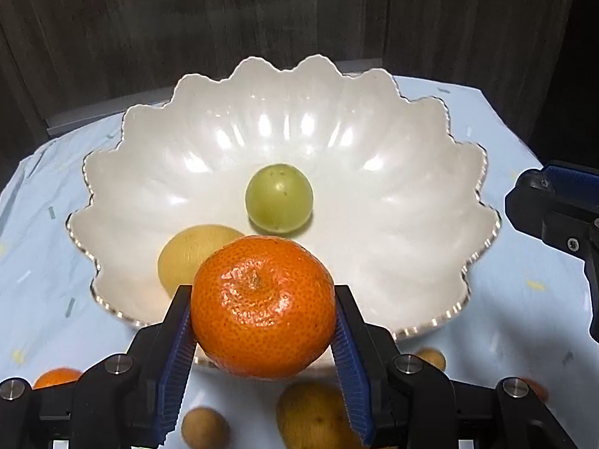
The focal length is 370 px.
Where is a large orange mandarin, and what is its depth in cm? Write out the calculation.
Pixel: (261, 303)
Opposite edges: (190, 307), (335, 307)
Size in the image = 335 - 190 = 145 px
True size ~ 3.9 cm
Depth = focal length * true size / size in the image = 370 * 3.9 / 145 = 10.0 cm
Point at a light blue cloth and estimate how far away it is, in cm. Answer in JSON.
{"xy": [30, 317], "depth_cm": 23.2}
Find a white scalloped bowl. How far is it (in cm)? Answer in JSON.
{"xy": [399, 224], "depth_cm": 26.3}
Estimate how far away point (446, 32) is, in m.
0.533
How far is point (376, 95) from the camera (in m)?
0.306
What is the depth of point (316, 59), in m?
0.325
